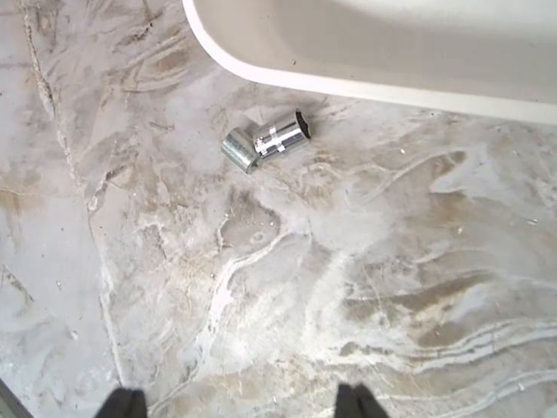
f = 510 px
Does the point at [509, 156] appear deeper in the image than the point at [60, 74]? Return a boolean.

false

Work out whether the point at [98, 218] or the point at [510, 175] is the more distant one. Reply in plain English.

The point at [98, 218] sits farther back.

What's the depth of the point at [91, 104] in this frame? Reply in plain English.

Looks like 313 millimetres.

